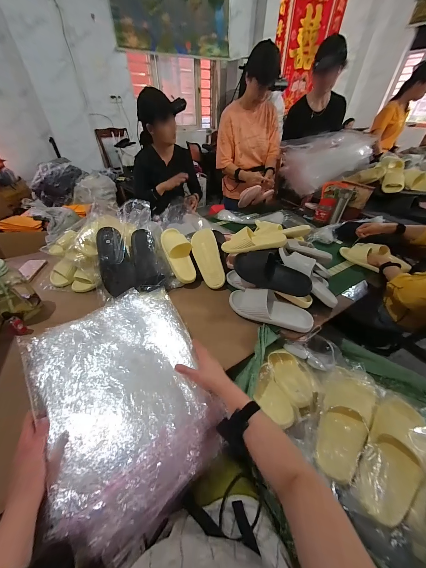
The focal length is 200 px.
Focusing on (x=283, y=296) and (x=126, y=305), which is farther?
(x=283, y=296)

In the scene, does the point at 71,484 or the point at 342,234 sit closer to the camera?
the point at 71,484

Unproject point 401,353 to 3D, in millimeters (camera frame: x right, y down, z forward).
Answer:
(1319, 485, 1415)

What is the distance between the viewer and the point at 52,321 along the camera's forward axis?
698mm

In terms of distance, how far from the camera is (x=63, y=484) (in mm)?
358

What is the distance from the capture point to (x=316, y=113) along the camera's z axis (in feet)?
5.007

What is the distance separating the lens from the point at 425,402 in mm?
616

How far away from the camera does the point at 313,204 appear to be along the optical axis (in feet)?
4.738

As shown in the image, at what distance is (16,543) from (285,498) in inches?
16.67

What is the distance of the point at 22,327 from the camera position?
0.632m

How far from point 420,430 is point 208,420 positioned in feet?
1.607

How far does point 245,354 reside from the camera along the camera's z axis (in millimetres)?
606

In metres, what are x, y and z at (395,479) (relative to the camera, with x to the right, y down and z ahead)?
(0.393, 0.423, 0.438)

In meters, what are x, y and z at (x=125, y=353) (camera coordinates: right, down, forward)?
(-0.234, 0.186, 0.538)

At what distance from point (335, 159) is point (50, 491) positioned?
1858 mm

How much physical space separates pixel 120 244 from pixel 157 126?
0.884 metres

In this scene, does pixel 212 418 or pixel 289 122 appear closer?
pixel 212 418

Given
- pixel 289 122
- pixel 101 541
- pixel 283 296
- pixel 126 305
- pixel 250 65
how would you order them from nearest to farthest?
pixel 101 541, pixel 126 305, pixel 283 296, pixel 250 65, pixel 289 122

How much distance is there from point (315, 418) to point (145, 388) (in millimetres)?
447

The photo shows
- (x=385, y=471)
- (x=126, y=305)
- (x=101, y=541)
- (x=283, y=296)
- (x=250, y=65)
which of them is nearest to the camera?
(x=101, y=541)

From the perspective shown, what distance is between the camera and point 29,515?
1.068 feet

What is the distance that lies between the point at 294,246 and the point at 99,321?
2.512 feet

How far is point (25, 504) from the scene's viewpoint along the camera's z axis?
32.9cm
